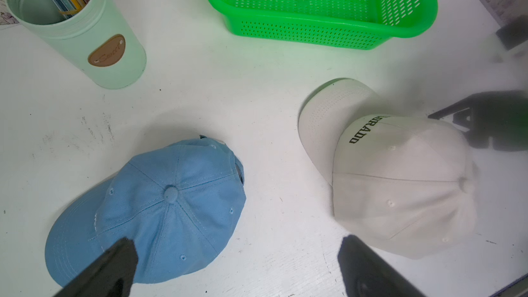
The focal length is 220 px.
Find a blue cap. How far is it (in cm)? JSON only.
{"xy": [168, 211], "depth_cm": 23.1}
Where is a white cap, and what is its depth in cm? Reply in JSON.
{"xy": [400, 181], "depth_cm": 25.8}
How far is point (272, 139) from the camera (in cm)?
37.5
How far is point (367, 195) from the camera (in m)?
0.283
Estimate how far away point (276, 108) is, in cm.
39.0
